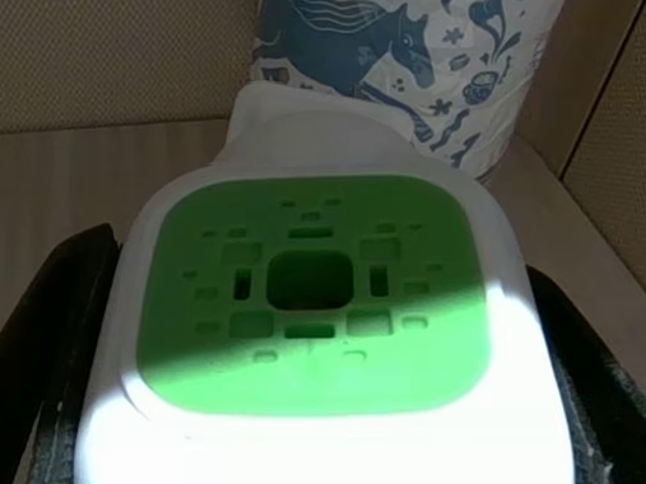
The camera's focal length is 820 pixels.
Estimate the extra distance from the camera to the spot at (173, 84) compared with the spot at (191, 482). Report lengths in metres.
It's 0.159 m deeper.
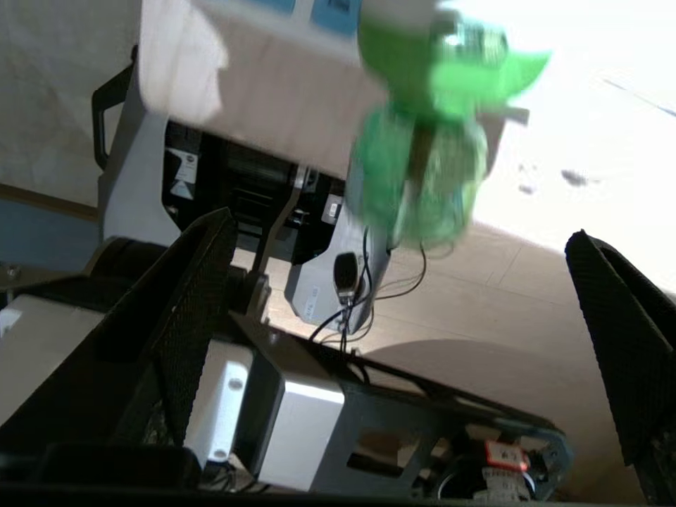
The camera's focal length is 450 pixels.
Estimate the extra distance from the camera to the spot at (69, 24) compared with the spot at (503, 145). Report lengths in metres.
It's 0.826 m deeper.
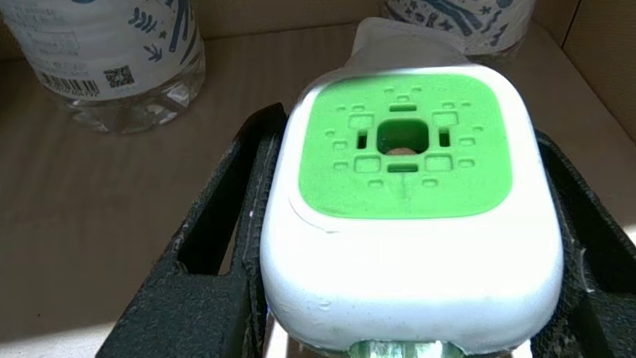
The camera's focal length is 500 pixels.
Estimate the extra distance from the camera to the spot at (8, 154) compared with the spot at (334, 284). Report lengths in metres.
It's 0.145 m deeper.
